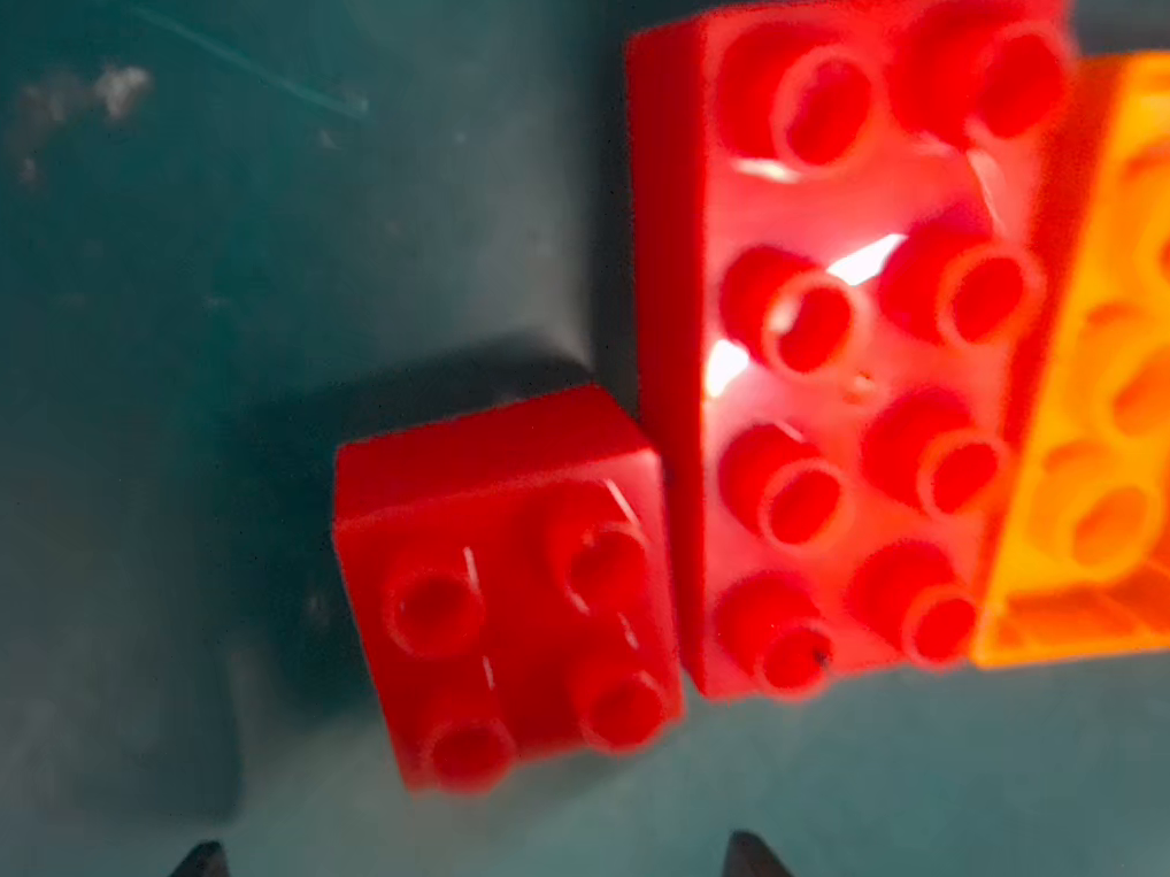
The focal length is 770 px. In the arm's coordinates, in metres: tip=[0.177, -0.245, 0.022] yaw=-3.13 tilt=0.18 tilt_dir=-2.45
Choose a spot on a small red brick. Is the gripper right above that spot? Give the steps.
Small red brick: at (506, 587)
Going straight down, the gripper lands at: (461, 752)
Error right in the image ~ 0.001 m
Error up in the image ~ 0.038 m
Image right, in the arm's axes = (cos(yaw), sin(yaw)) = (cos(-3.13), sin(-3.13)) = (-1.000, -0.012)
Image up, in the arm's axes = (-sin(yaw), cos(yaw)) = (0.012, -1.000)
Move = error right * image right + error up * image up = 0.001 * (-1.000, -0.012) + 0.038 * (0.012, -1.000) = (-0.001, -0.038) m
Target = tip + move = (0.177, -0.245) + (-0.001, -0.038) = (0.176, -0.283) m
Distance to move = sqrt((-0.001)**2 + (-0.038)**2) = 0.038 m
Lined up (within 0.02 m)? 0.038 >= 0.02, so no
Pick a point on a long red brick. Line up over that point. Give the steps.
Long red brick: at (856, 324)
Going straight down, the gripper lands at: (461, 752)
Error right in the image ~ 0.034 m
Error up in the image ~ 0.063 m
Image right, in the arm's axes = (cos(yaw), sin(yaw)) = (cos(-3.13), sin(-3.13)) = (-1.000, -0.012)
Image up, in the arm's axes = (-sin(yaw), cos(yaw)) = (0.012, -1.000)
Move = error right * image right + error up * image up = 0.034 * (-1.000, -0.012) + 0.063 * (0.012, -1.000) = (-0.033, -0.063) m
Target = tip + move = (0.177, -0.245) + (-0.033, -0.063) = (0.144, -0.308) m
Distance to move = sqrt((-0.033)**2 + (-0.063)**2) = 0.071 m
Lined up to begin with (within 0.02 m)? 0.071 >= 0.02, so no
